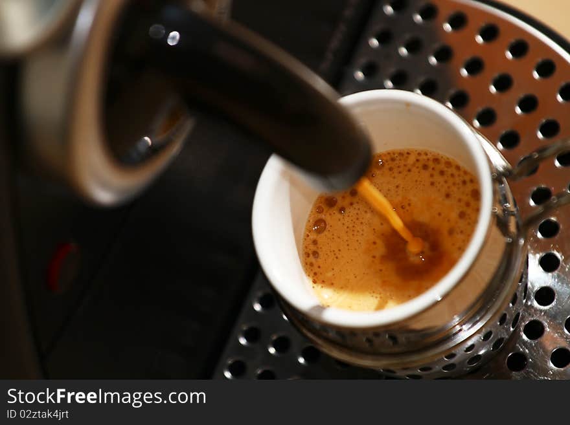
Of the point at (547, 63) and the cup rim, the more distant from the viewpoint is the point at (547, 63).
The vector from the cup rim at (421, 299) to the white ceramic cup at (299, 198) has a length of 2 inches.
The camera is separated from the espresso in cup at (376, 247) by 12 inches.
